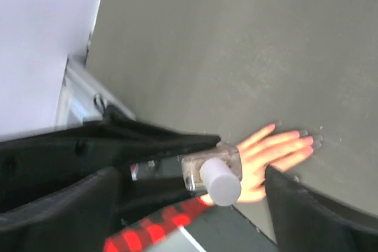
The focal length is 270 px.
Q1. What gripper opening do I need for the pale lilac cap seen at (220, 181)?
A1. about 1.5 cm

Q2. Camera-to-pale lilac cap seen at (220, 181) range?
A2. about 12.3 cm

